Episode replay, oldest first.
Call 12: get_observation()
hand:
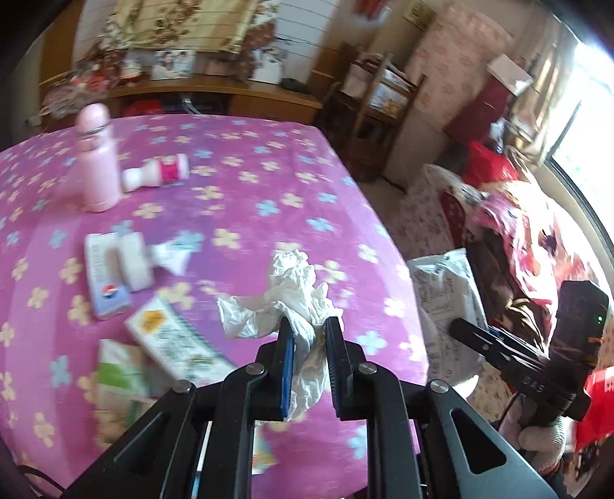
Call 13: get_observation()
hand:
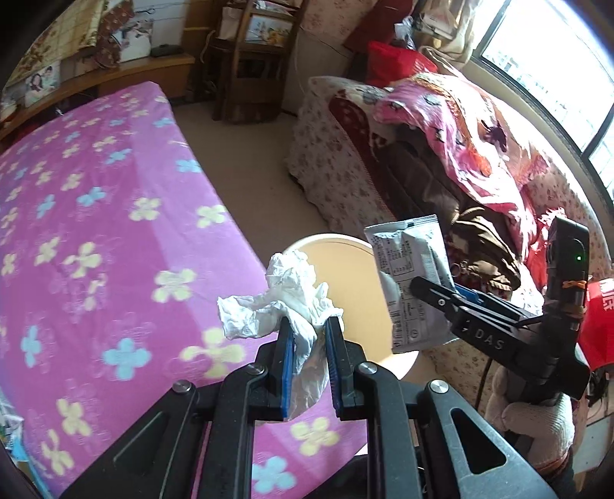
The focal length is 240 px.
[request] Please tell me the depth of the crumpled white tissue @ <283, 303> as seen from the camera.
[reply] 11.7 centimetres
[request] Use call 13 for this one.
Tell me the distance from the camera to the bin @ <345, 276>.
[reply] 47.3 centimetres
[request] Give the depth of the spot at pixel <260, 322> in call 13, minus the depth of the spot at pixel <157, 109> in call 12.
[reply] -81.2 centimetres
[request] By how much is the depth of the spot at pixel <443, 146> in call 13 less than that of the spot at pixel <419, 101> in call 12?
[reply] 76.1 centimetres
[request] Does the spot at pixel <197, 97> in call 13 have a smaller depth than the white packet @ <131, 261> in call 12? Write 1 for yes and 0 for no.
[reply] 0
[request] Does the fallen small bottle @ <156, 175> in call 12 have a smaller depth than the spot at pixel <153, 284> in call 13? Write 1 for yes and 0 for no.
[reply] 0
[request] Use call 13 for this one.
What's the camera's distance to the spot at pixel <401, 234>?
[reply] 21.0 centimetres
